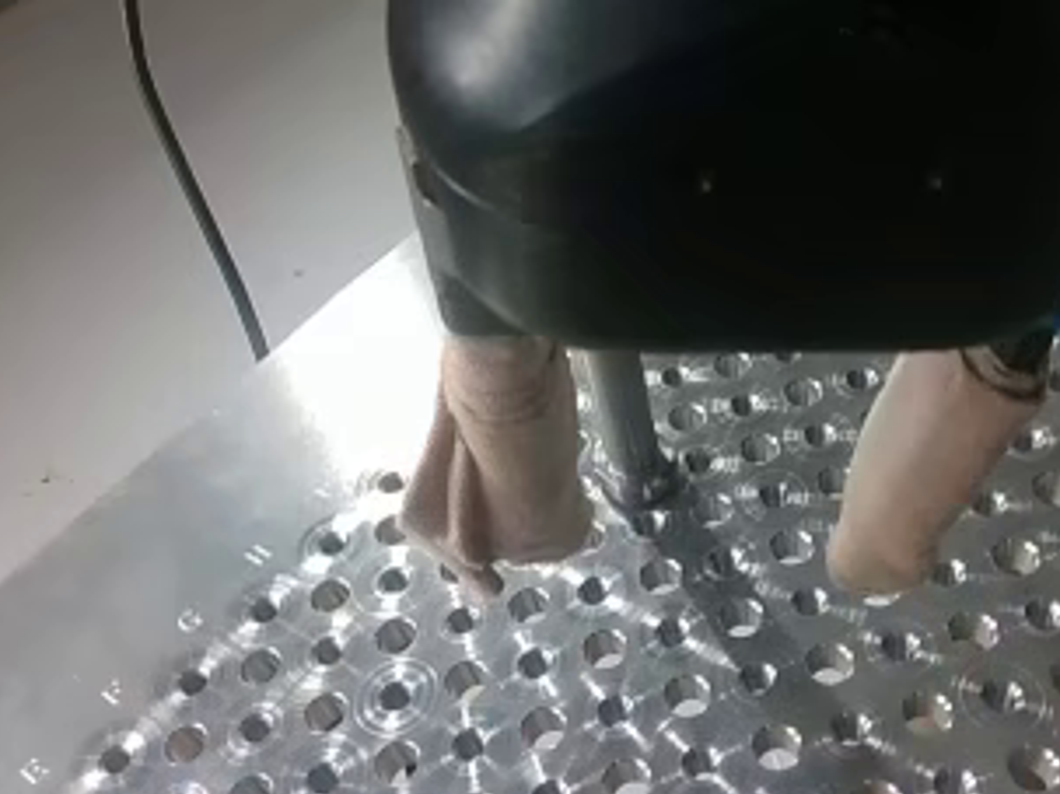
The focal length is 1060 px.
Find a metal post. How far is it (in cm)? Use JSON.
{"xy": [638, 473], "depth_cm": 23.2}
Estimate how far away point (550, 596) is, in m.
0.223
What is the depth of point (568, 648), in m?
0.214
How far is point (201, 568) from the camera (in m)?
0.239
